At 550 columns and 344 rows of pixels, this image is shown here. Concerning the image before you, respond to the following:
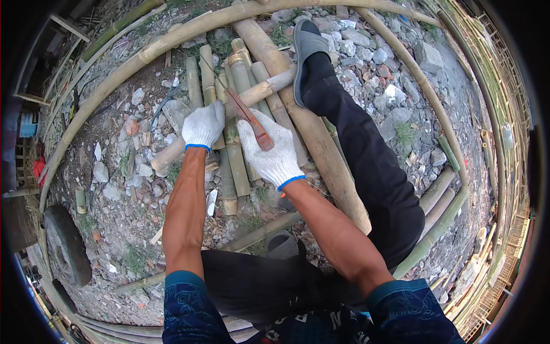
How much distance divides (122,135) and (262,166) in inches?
26.00

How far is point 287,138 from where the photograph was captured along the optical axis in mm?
307

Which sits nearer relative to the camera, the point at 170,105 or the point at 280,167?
the point at 280,167

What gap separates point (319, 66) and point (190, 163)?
37.6 centimetres

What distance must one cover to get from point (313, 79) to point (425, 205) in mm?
688

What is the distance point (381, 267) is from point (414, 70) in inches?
31.84

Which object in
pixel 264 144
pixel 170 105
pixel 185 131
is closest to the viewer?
pixel 264 144

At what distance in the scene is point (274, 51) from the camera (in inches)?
18.46

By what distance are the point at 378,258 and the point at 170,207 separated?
1.210ft

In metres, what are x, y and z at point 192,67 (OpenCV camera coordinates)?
(-0.291, -0.370, 0.512)

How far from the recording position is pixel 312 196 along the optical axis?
0.289 metres

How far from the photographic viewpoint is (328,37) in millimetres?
537

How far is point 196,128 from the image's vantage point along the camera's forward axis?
1.244ft

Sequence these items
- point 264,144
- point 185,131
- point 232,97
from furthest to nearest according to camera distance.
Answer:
point 185,131
point 232,97
point 264,144

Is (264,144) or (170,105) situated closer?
(264,144)

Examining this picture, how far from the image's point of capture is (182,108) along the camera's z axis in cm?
53.3

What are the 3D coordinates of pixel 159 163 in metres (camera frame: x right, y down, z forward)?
(-0.308, -0.016, 0.409)

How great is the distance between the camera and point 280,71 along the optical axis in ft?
1.557

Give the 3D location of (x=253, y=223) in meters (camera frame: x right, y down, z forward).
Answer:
(-0.063, 0.181, 0.569)

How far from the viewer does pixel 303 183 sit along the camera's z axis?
30.8cm

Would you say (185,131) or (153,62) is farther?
(153,62)

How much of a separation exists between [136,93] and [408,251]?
1.013 m

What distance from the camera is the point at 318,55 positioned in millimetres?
363
